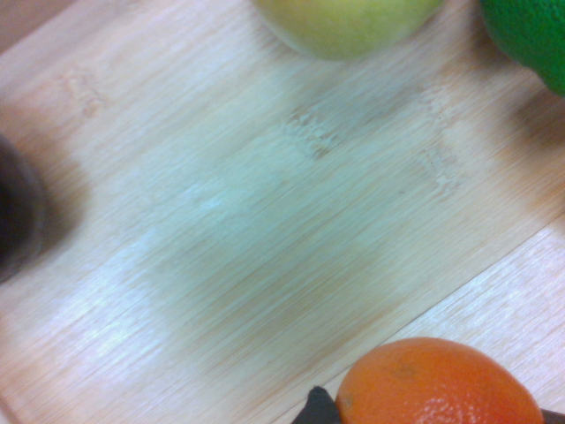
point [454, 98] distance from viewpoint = 21 centimetres
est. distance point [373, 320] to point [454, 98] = 9 centimetres
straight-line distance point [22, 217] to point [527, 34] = 17 centimetres
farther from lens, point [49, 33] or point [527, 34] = point [49, 33]
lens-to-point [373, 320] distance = 21 centimetres
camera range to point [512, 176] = 21 centimetres
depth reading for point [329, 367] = 21 centimetres
